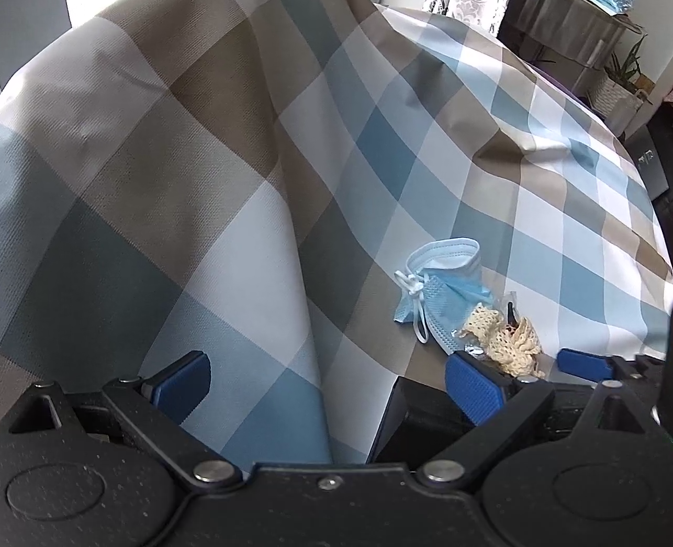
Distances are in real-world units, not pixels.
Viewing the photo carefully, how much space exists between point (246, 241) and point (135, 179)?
0.186ft

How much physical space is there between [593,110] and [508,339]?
94.1cm

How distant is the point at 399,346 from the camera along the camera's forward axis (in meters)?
0.276

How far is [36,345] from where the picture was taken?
0.099 metres

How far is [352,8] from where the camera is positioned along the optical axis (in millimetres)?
300

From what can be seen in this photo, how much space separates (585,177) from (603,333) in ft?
0.732

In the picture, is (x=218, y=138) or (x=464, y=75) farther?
(x=464, y=75)

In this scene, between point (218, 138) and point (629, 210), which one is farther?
point (629, 210)

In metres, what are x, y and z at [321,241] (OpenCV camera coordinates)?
(-0.009, -0.020, 0.235)

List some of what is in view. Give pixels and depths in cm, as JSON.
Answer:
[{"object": "grey side table", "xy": [573, 23], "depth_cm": 53.9}, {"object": "potted plant", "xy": [626, 80], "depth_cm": 73.8}, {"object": "tall hump", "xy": [222, 54], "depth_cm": 15.5}, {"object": "black box", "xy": [410, 416], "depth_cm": 20.0}, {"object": "mask", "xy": [441, 280], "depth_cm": 25.8}]

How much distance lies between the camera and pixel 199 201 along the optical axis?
0.157 metres

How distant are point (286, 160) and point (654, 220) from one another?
1.788 ft

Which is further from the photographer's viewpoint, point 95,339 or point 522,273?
point 522,273

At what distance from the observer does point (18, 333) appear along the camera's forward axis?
0.303 ft

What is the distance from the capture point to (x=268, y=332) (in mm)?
177

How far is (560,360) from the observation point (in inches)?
11.02

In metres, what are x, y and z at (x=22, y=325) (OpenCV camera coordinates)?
(-0.100, 0.017, 0.094)

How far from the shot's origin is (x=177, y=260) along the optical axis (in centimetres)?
15.2
